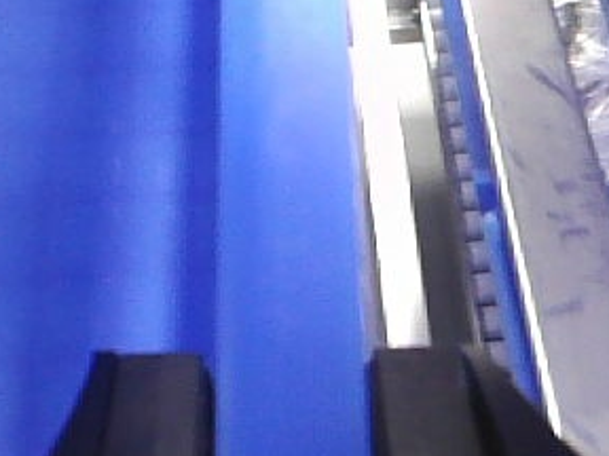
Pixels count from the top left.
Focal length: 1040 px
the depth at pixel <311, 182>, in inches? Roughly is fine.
The camera is 5 inches from pixel <311, 182>.

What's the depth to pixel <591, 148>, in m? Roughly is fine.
0.39 meters, roughly.

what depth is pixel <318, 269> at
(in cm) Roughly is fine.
Looks like 12 centimeters.

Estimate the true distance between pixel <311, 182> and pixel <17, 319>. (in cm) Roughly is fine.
Close to 17 centimeters.

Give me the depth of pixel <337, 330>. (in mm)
Somewhere near 110 millimeters.

